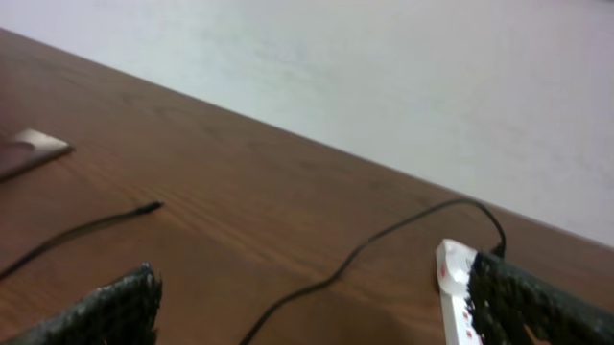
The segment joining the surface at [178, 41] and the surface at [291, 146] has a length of 33.1cm.
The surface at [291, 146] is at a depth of 61.6cm.
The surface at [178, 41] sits 65.5cm from the camera.
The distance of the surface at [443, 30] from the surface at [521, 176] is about 30.6cm.
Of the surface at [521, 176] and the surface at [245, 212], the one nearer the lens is the surface at [245, 212].
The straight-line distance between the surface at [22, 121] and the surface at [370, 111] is 58.0cm.
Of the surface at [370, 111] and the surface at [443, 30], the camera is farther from the surface at [370, 111].
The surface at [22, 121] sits 47.9cm from the camera.
